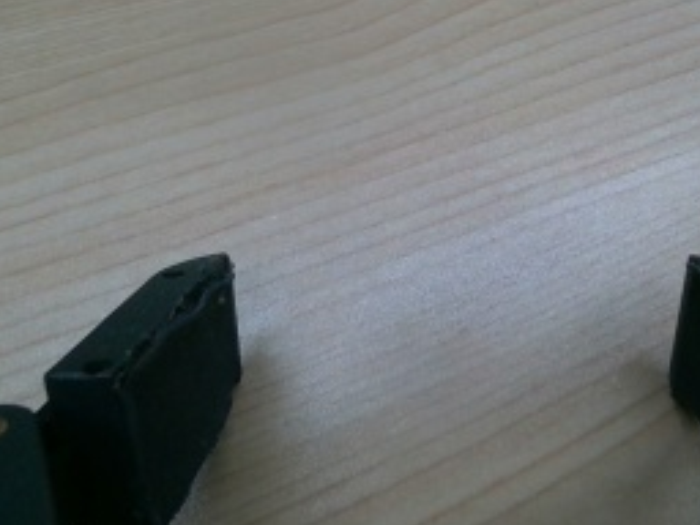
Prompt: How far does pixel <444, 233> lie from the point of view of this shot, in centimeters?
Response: Somewhere near 11.8cm.

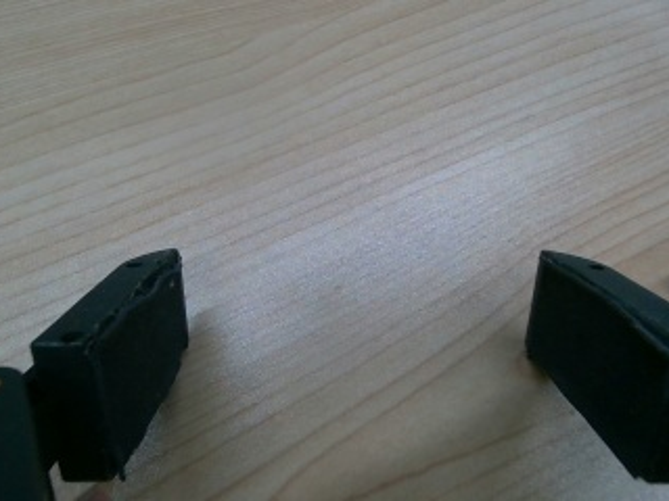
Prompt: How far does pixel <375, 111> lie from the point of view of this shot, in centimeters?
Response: Somewhere near 13.9cm.

